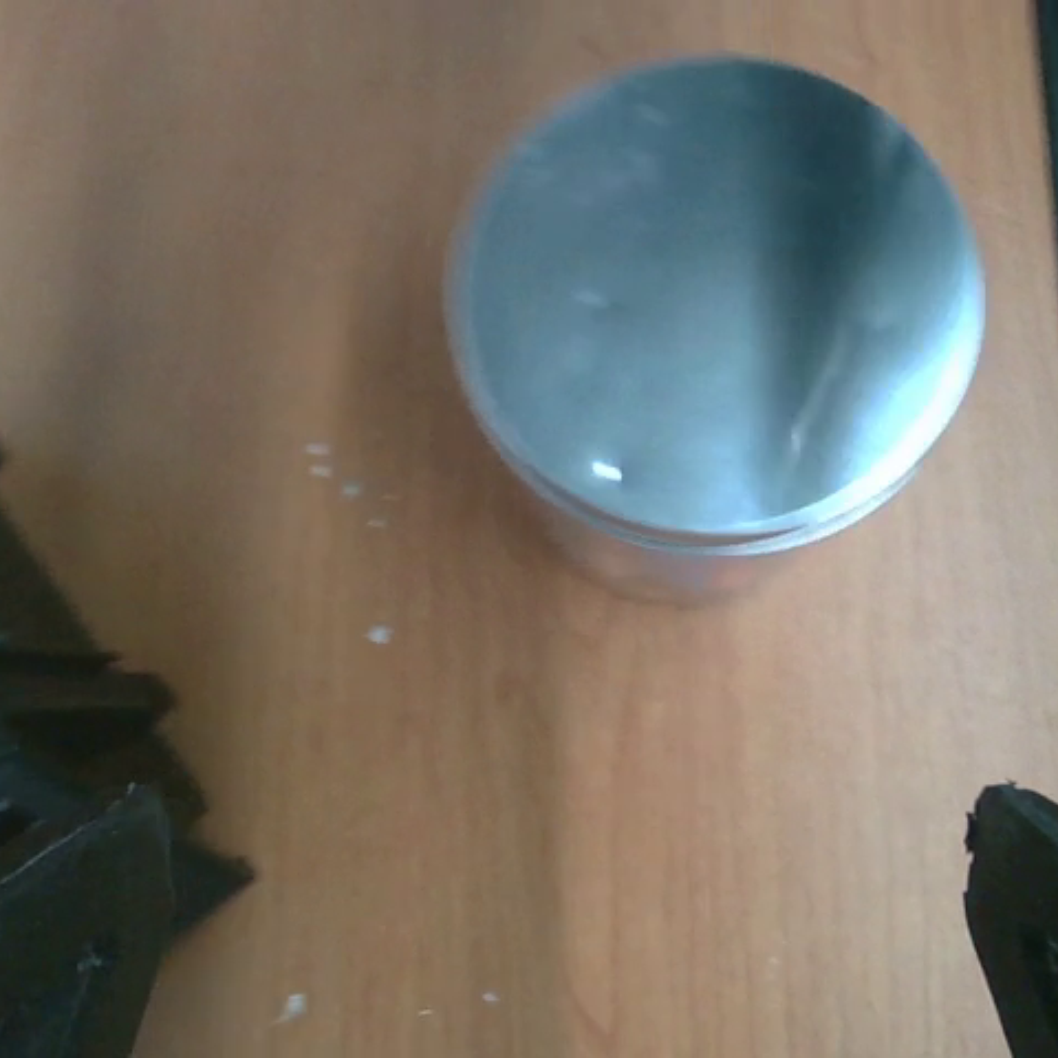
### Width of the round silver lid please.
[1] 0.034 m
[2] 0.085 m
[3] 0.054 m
2

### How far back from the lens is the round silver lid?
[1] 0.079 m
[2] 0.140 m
2

